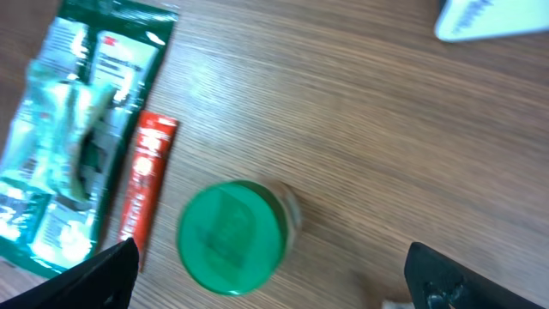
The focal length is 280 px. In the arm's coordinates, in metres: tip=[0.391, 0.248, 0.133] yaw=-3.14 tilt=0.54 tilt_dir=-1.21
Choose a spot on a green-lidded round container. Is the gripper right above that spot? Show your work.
Green-lidded round container: at (238, 227)
Spot straight below the gripper: (307, 207)
Error right in the picture: about -0.029 m
Error up in the picture: about -0.001 m
Picture right, in the arm's axes = (cos(yaw), sin(yaw)) = (cos(-3.14), sin(-3.14)) = (-1.000, -0.002)
Picture up, in the arm's axes = (-sin(yaw), cos(yaw)) = (0.002, -1.000)
Move = error right * picture right + error up * picture up = -0.029 * (-1.000, -0.002) + (-0.001) * (0.002, -1.000) = (0.029, 0.001) m
New position = tip + move = (0.391, 0.248) + (0.029, 0.001) = (0.420, 0.249) m
Length of the move = sqrt(0.029^2 + 0.001^2) = 0.029 m
Lined up (within 0.02 m)? 0.029 >= 0.02, so no
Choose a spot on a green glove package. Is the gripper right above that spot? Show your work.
Green glove package: at (92, 71)
Spot straight below the gripper: (307, 207)
Error right in the picture: about -0.214 m
Error up in the picture: about 0.130 m
Picture right, in the arm's axes = (cos(yaw), sin(yaw)) = (cos(-3.14), sin(-3.14)) = (-1.000, -0.002)
Picture up, in the arm's axes = (-sin(yaw), cos(yaw)) = (0.002, -1.000)
Move = error right * picture right + error up * picture up = -0.214 * (-1.000, -0.002) + 0.130 * (0.002, -1.000) = (0.214, -0.130) m
New position = tip + move = (0.391, 0.248) + (0.214, -0.130) = (0.605, 0.118) m
Length of the move = sqrt(0.214^2 + (-0.130)^2) = 0.250 m
Lined up (within 0.02 m)? 0.250 >= 0.02, so no
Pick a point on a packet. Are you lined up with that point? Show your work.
Packet: at (157, 127)
Spot straight below the gripper: (307, 207)
Error right in the picture: about -0.138 m
Error up in the picture: about 0.071 m
Picture right, in the arm's axes = (cos(yaw), sin(yaw)) = (cos(-3.14), sin(-3.14)) = (-1.000, -0.002)
Picture up, in the arm's axes = (-sin(yaw), cos(yaw)) = (0.002, -1.000)
Move = error right * picture right + error up * picture up = -0.138 * (-1.000, -0.002) + 0.071 * (0.002, -1.000) = (0.138, -0.071) m
New position = tip + move = (0.391, 0.248) + (0.138, -0.071) = (0.529, 0.177) m
Length of the move = sqrt(0.138^2 + (-0.071)^2) = 0.155 m
Lined up (within 0.02 m)? 0.155 >= 0.02, so no
